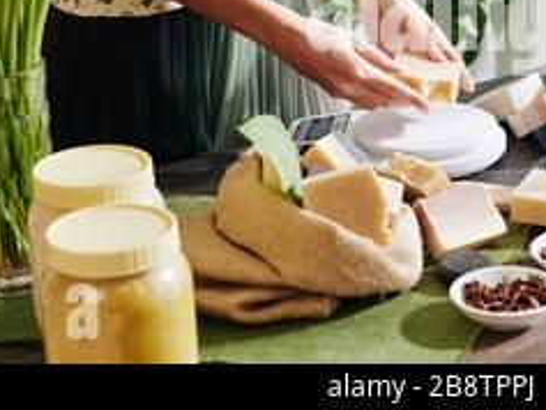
how much further back is the white kitchen scale at (418, 134) compared to the glass jar at (84, 192)
I need it in feet. Roughly 1.5 ft farther from the camera.
how much further back is the spot at (266, 137) compared to the yellow jar lid at (111, 240)
I need it in feet. Roughly 0.8 ft farther from the camera.
Of the spot at (148, 74) and the white ceramic bowl at (507, 316), which lies nearer to the camera? It looks like the white ceramic bowl at (507, 316) is nearer.
Please tell me the depth of the burlap cloth as seen from the camera. I need it in feet. Around 5.4 ft.
Quick one: depth of the spot at (143, 70)? I need it in feet. The depth is 7.3 ft.
Check: the spot at (196, 245) nearer than 10 ft to camera? yep
